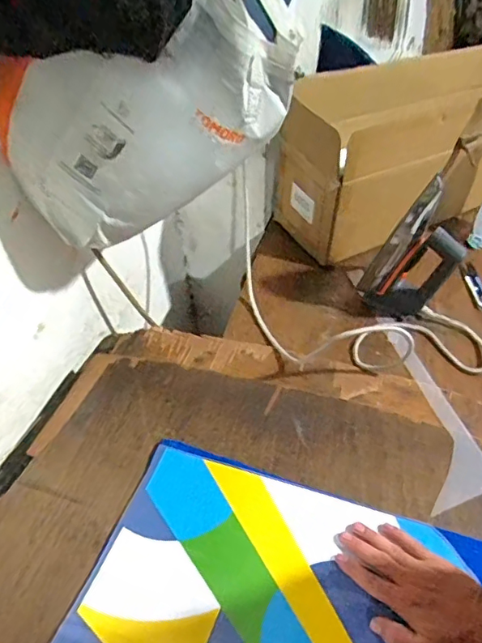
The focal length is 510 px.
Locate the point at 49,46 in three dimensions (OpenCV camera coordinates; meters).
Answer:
(-0.133, -0.191, 0.447)

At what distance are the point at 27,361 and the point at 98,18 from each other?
0.446 meters

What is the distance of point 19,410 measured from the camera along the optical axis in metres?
0.727

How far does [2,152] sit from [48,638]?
50.2 centimetres

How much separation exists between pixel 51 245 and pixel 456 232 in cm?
74.2

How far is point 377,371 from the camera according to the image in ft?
2.381

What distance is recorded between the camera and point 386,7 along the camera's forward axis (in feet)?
7.141

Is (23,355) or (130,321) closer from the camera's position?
(23,355)

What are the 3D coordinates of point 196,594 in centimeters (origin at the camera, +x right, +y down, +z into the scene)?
(-5.0, 29.8, 52.0)

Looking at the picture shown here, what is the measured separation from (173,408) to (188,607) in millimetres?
268

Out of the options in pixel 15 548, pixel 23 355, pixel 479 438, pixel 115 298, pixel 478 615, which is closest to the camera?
pixel 478 615

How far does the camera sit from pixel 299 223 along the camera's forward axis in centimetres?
90.4

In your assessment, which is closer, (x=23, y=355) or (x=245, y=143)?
(x=245, y=143)

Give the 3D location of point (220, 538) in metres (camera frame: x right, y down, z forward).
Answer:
(-0.024, 0.254, 0.560)

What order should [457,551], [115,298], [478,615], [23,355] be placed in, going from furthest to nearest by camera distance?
[115,298], [23,355], [457,551], [478,615]

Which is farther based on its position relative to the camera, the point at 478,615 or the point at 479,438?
the point at 479,438

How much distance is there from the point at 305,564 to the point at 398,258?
1.595 feet

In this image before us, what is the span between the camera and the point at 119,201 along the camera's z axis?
581mm

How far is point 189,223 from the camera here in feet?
3.412

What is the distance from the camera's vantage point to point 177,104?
50.5 cm

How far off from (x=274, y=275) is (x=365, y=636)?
568mm

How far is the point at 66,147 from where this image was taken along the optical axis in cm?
55.6

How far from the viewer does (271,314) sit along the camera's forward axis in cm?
80.9
